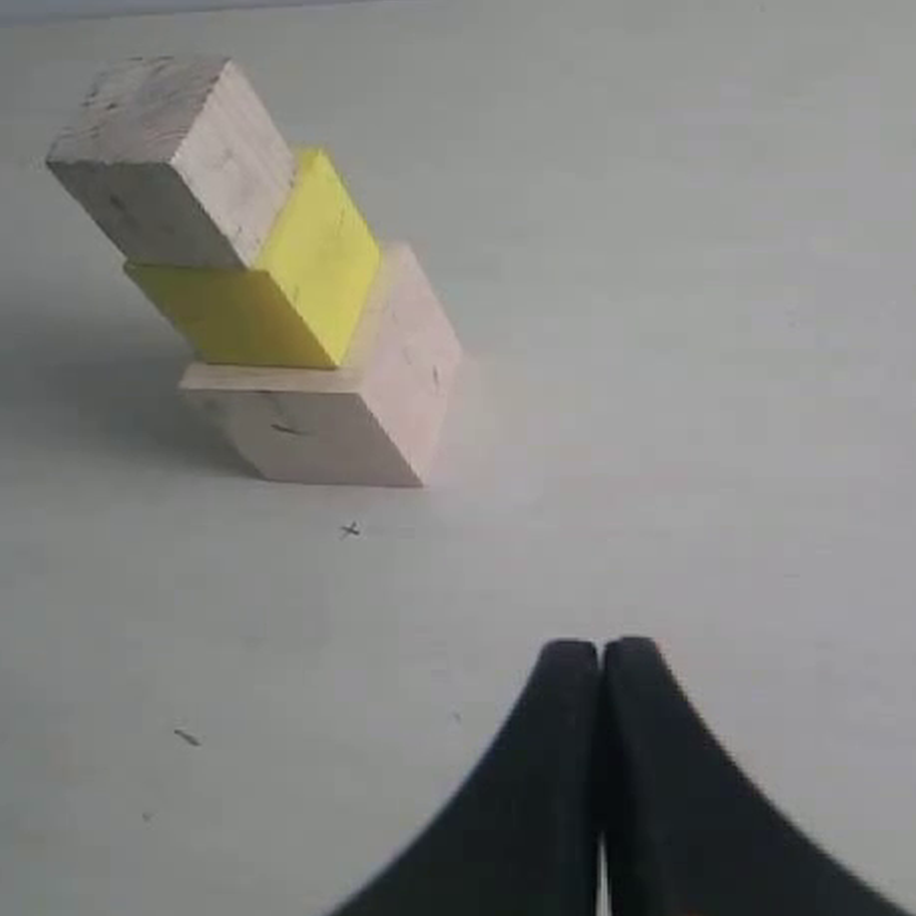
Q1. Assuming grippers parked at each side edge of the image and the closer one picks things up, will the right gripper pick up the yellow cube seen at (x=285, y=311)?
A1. No

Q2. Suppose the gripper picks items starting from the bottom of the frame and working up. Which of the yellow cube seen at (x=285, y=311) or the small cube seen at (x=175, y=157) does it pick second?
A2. The small cube

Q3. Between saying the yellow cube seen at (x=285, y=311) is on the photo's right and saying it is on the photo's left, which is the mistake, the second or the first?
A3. The first

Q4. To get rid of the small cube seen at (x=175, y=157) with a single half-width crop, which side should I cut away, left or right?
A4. Left

